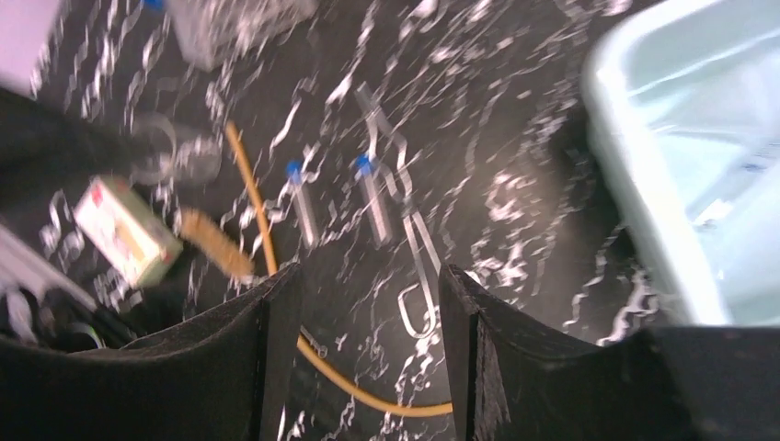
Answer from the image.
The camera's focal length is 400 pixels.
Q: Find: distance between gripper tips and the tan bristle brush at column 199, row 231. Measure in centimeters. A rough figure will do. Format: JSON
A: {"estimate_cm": 32}
